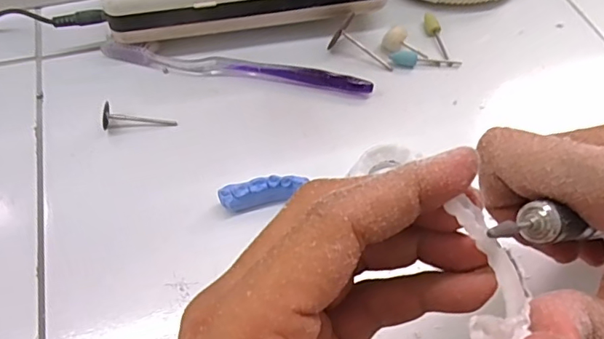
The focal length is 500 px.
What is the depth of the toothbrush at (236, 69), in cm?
34.2
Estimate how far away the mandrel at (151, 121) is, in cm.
31.9
